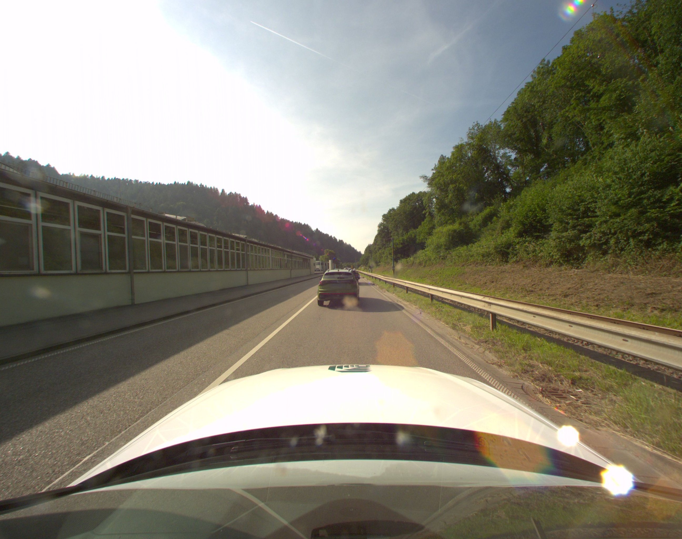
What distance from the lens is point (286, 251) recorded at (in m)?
37.7

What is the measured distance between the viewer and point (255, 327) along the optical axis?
6.83 metres

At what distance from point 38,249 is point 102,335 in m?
4.29

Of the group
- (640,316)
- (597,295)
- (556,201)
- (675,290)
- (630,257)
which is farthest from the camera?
(556,201)

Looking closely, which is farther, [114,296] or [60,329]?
[114,296]

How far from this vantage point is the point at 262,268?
26.7m

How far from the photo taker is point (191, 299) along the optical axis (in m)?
12.7

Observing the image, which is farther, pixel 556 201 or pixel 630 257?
pixel 556 201

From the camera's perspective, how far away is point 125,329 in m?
6.50

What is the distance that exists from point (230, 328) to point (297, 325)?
1745mm

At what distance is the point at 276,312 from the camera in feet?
30.7

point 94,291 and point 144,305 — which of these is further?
point 144,305

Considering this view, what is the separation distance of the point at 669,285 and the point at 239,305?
1777cm

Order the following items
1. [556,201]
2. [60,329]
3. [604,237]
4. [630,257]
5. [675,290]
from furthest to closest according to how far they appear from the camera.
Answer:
[556,201] > [604,237] > [630,257] > [675,290] > [60,329]

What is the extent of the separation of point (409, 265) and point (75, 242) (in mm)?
57054

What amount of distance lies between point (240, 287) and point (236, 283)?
44 centimetres

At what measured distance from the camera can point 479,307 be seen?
5700 mm

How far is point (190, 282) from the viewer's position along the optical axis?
1459 centimetres

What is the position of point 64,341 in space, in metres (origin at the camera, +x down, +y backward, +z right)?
(1.50, -5.28, -5.83)

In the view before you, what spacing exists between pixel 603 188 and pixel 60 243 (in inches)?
1020

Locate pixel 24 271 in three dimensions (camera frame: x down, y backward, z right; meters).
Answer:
(0.09, -7.17, -9.02)

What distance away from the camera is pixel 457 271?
28.6 metres

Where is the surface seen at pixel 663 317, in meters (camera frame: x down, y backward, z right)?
(1.63, -8.60, 10.70)
